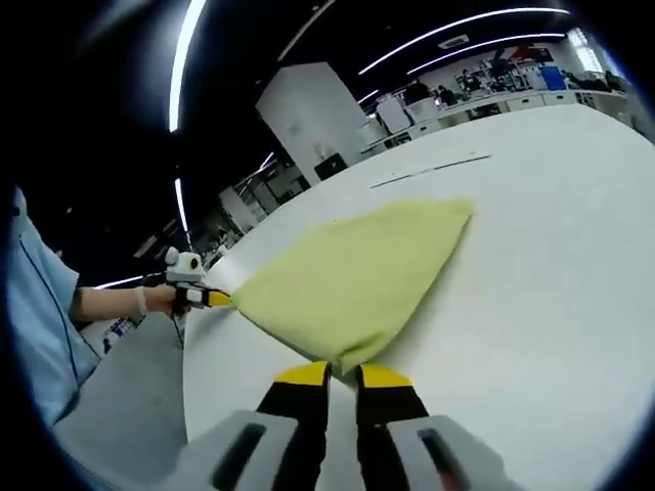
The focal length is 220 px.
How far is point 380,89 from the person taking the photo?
4.174 meters

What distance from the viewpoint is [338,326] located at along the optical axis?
0.159 m

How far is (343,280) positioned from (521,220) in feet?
0.590

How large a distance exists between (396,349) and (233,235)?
19.753 feet

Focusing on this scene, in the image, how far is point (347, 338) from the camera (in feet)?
0.465

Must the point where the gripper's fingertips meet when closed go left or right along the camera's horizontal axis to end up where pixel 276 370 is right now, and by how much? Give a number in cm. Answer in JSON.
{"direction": "left", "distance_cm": 6.6}

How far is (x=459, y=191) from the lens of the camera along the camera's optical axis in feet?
0.787

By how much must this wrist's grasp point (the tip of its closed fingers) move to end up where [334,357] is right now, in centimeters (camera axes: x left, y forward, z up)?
(1.5, 0.9, -0.9)

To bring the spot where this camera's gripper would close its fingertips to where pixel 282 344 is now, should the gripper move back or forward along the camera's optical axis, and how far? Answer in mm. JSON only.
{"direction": "forward", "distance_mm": 70}

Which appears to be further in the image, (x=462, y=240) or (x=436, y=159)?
(x=436, y=159)

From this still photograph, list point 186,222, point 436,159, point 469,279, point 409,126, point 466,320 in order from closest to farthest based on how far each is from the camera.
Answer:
point 466,320 → point 469,279 → point 436,159 → point 409,126 → point 186,222

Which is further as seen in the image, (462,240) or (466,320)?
(462,240)

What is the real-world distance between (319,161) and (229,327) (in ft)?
10.002

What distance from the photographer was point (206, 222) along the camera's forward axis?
498.3 cm

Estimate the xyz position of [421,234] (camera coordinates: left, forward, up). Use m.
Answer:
(-0.080, 0.198, 0.027)

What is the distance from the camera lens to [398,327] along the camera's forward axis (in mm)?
127

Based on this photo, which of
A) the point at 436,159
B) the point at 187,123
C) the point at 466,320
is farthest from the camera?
the point at 187,123

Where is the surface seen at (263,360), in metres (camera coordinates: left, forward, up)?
(0.075, 0.189, -0.097)

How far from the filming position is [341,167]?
8.629 feet

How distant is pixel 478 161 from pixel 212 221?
6.108m

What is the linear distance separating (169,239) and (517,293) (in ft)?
21.575

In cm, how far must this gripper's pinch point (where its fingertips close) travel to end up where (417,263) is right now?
8.5

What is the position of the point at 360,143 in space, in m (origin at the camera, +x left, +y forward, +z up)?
(-0.309, 2.743, 1.692)

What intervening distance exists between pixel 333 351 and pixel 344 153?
9.566ft

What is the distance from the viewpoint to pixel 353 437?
0.276 ft

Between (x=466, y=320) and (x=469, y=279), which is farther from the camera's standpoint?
(x=469, y=279)

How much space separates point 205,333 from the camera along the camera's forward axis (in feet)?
1.197
